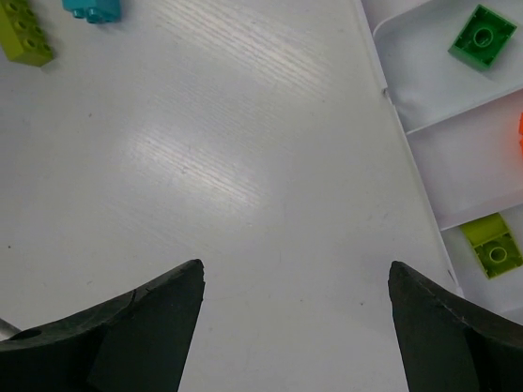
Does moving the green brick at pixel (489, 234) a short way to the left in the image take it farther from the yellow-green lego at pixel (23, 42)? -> no
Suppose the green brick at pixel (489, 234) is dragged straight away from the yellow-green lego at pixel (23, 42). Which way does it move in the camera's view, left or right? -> right
